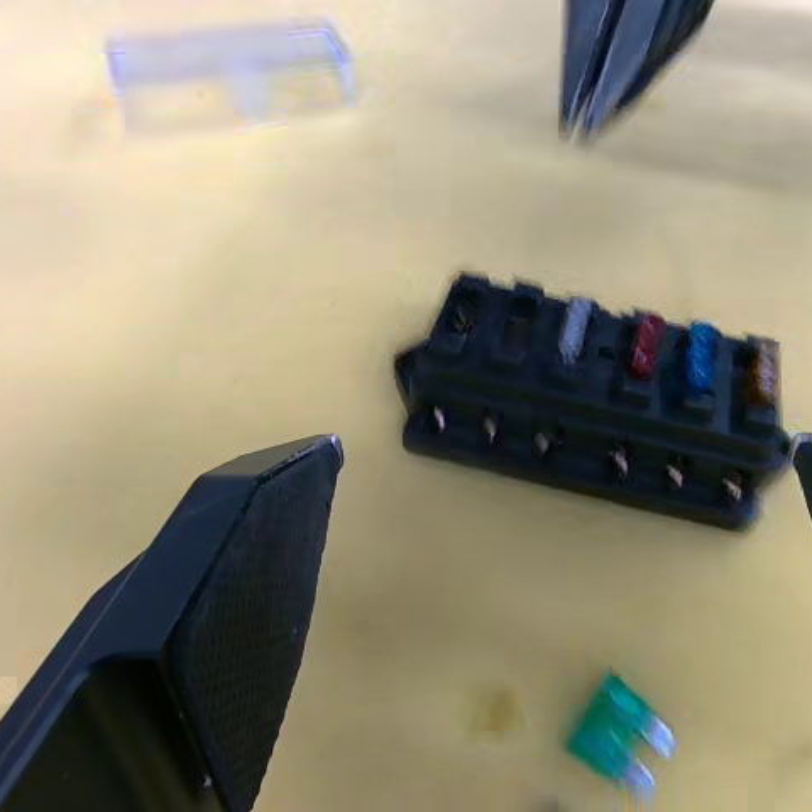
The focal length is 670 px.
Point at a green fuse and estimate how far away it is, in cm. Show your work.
Position in the image: (618, 719)
Edges: (604, 774), (647, 706)
Size in pixels = √((647 - 604)² + (774 - 706)²) = 80 px
True size ≈ 1.6 cm
Depth = focal length × true size / size in pixels = 670 × 1.6 / 80 = 13.4 cm
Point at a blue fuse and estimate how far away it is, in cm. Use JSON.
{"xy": [704, 339], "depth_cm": 17.1}
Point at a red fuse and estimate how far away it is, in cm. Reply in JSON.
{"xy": [652, 325], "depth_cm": 17.3}
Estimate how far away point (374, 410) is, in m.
0.19
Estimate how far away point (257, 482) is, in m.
0.07
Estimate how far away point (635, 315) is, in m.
0.18
